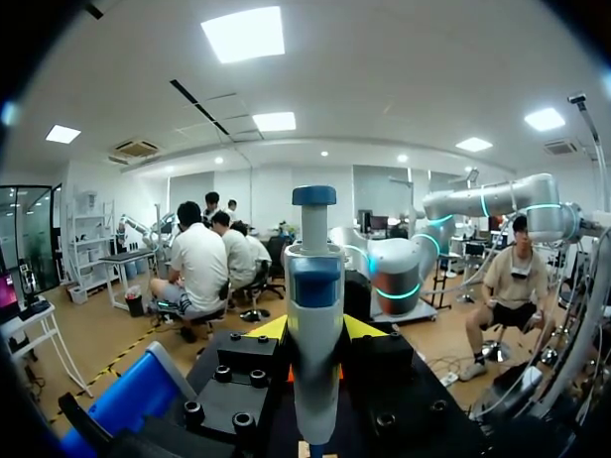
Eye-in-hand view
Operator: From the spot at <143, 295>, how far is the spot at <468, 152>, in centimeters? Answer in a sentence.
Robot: A straight line from the spot at <143, 295> to the spot at <468, 152> would be 678.8 centimeters long.
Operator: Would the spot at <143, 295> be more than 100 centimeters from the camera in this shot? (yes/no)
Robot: yes
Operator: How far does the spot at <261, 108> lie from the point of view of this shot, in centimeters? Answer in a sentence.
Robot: Looking through the camera, the spot at <261, 108> is about 243.3 centimeters away.
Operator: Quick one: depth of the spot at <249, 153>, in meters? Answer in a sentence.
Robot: Looking through the camera, the spot at <249, 153> is about 4.087 meters away.
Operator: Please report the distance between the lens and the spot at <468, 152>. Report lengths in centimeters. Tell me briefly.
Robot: The depth of the spot at <468, 152> is 355.2 centimeters.
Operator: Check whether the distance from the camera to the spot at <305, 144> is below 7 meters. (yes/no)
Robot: yes
